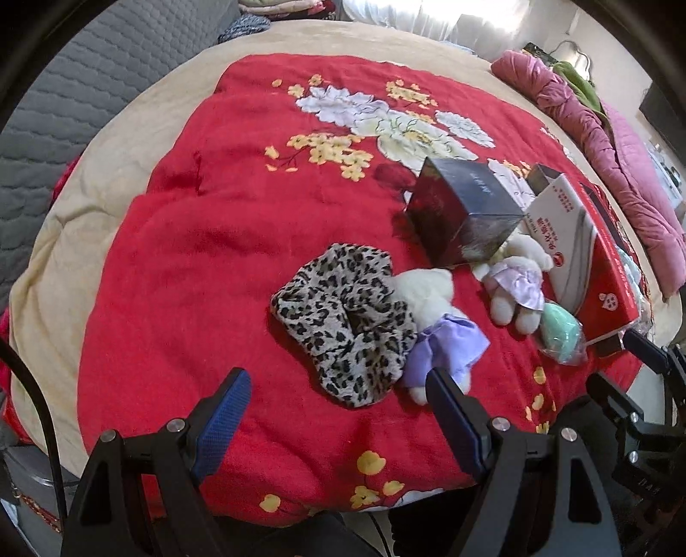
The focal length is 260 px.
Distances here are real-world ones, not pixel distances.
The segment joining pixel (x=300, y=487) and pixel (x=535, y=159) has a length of 60.4 centimetres.
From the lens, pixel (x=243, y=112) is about 27.3 centimetres away.
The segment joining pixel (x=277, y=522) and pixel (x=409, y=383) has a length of 13.5 centimetres.
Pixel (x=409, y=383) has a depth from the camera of 15.1 centimetres.
